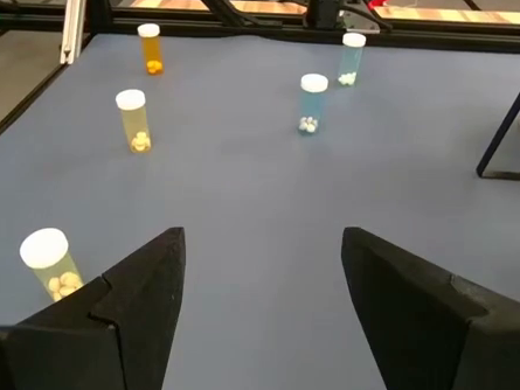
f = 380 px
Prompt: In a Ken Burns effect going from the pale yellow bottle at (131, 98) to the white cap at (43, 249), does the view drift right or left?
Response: left

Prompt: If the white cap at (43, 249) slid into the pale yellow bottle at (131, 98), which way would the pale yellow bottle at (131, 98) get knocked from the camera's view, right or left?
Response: right

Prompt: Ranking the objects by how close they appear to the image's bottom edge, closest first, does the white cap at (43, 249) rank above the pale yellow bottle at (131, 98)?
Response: yes

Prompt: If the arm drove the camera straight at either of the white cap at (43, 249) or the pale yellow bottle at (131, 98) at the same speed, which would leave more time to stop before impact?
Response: the pale yellow bottle

